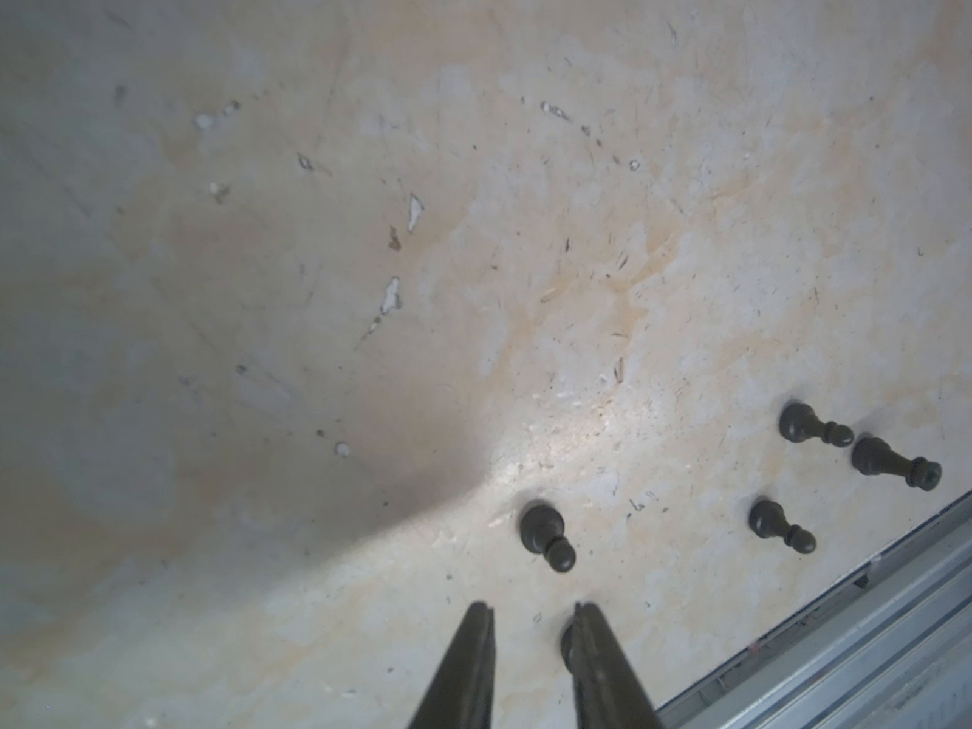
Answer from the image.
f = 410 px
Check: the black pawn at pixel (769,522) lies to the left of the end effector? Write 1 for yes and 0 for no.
0

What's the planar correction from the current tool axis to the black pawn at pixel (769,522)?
10.4 centimeters to the right, 3.7 centimeters down.

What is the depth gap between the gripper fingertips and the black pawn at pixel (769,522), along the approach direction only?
About 6.3 centimeters.

